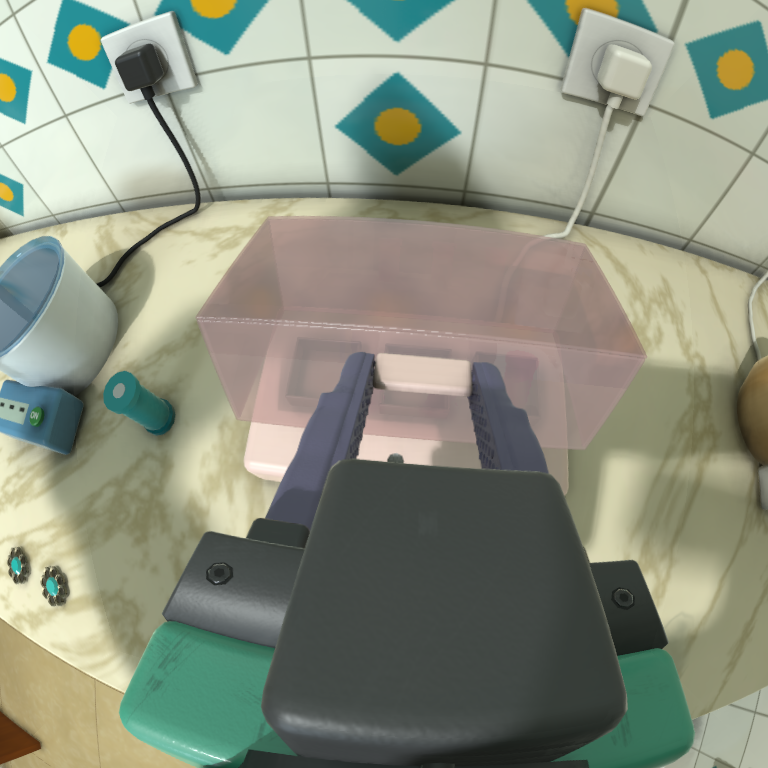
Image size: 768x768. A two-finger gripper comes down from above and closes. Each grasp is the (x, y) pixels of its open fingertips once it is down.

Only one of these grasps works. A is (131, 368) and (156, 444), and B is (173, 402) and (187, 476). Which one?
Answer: A

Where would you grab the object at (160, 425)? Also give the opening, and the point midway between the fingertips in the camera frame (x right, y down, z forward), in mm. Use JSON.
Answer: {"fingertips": [[124, 434], [157, 376]], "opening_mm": 54, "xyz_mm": [-190, 17, 268]}

